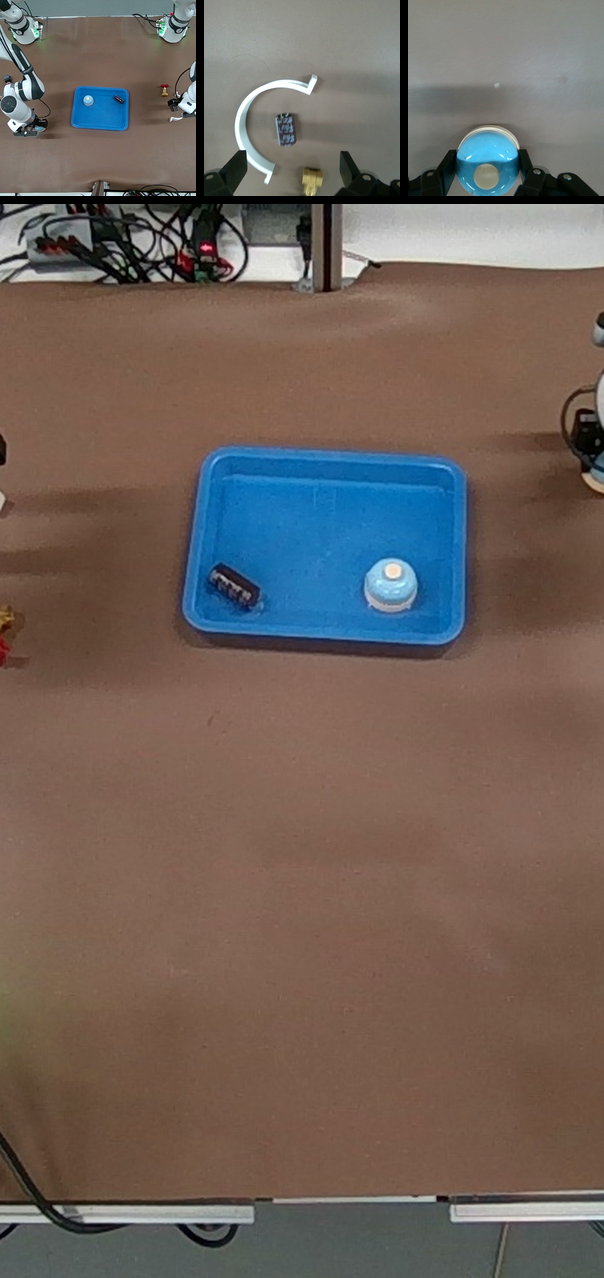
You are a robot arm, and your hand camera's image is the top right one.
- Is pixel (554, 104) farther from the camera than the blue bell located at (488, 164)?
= yes
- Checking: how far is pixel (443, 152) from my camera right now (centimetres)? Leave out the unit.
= 17.4
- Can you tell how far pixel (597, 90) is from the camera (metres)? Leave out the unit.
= 0.172
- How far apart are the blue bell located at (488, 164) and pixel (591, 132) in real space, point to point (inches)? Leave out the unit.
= 4.7
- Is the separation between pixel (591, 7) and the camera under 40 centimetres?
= yes
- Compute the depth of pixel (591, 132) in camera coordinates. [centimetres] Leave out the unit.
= 17.4
